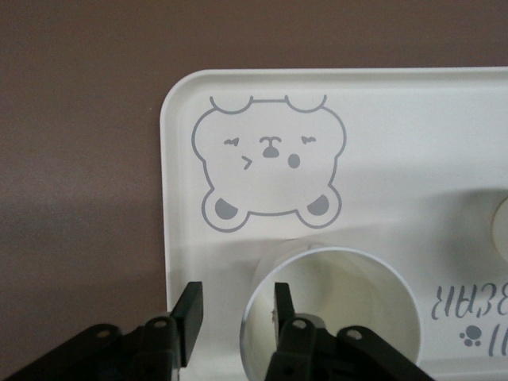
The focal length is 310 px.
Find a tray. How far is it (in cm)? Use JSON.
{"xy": [383, 163], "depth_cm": 21.1}
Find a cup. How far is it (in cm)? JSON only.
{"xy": [341, 285], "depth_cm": 20.3}
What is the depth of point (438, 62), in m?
0.215
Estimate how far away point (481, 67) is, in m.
0.205
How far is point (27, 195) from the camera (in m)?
0.201
